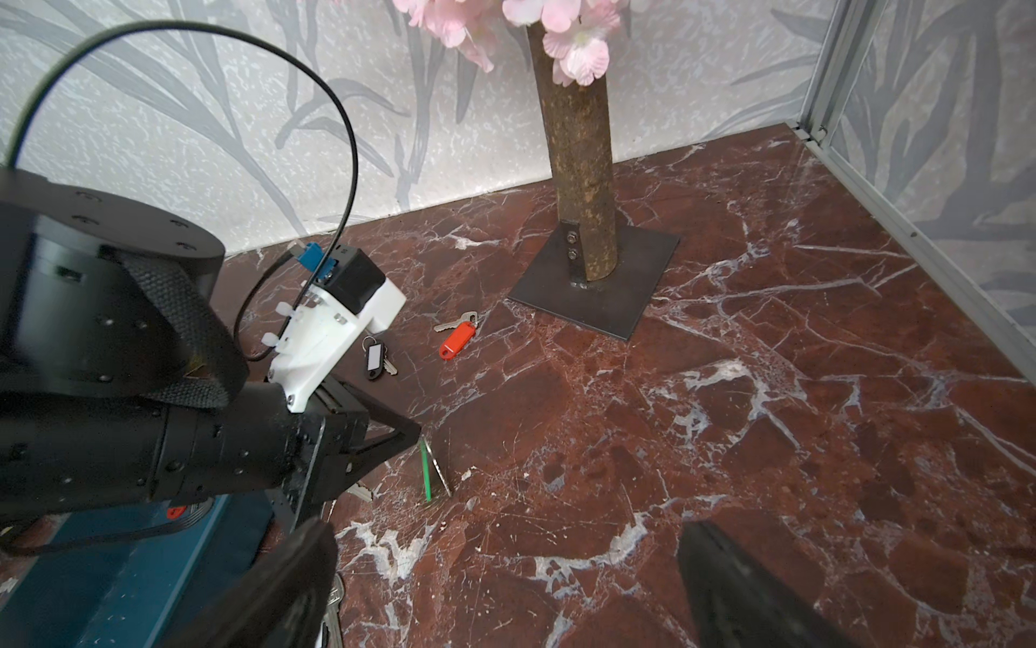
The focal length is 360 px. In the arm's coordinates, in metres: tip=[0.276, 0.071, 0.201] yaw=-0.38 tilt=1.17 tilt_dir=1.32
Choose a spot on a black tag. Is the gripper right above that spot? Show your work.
Black tag: pixel (375, 352)
Where the gripper would land: (590, 605)
Error right in the image: about -0.211 m
Error up in the image: about 0.221 m
Image right, in the arm's axes = (cos(yaw), sin(yaw)) = (cos(-0.38), sin(-0.38)) = (0.929, -0.371)
Image up, in the arm's axes = (-sin(yaw), cos(yaw)) = (0.371, 0.929)
Move = error right * image right + error up * image up = -0.211 * (0.929, -0.371) + 0.221 * (0.371, 0.929) = (-0.114, 0.284) m
Target = tip + move = (0.276, 0.071) + (-0.114, 0.284) = (0.162, 0.355) m
Length of the move = sqrt((-0.114)^2 + 0.284^2) = 0.306 m
Lined up (within 0.02 m)? 0.306 >= 0.02, so no
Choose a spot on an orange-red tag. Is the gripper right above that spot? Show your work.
Orange-red tag: pixel (455, 343)
Where the gripper would land: (590, 605)
Error right in the image: about -0.115 m
Error up in the image: about 0.217 m
Image right, in the arm's axes = (cos(yaw), sin(yaw)) = (cos(-0.38), sin(-0.38)) = (0.929, -0.371)
Image up, in the arm's axes = (-sin(yaw), cos(yaw)) = (0.371, 0.929)
Move = error right * image right + error up * image up = -0.115 * (0.929, -0.371) + 0.217 * (0.371, 0.929) = (-0.026, 0.244) m
Target = tip + move = (0.276, 0.071) + (-0.026, 0.244) = (0.250, 0.315) m
Length of the move = sqrt((-0.026)^2 + 0.244^2) = 0.245 m
Lined up (within 0.02 m)? 0.245 >= 0.02, so no
